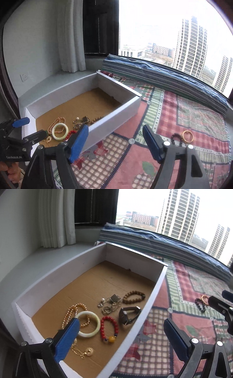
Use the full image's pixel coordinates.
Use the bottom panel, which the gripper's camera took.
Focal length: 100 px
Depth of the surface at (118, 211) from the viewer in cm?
69.5 centimetres
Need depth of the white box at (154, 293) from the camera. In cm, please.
25.7 centimetres
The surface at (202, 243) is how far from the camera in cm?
60.9 centimetres
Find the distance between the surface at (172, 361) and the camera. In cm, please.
19.1 centimetres
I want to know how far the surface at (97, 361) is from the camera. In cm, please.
19.8 centimetres
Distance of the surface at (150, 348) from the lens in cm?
22.8 centimetres
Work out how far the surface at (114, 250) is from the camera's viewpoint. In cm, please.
47.4 centimetres
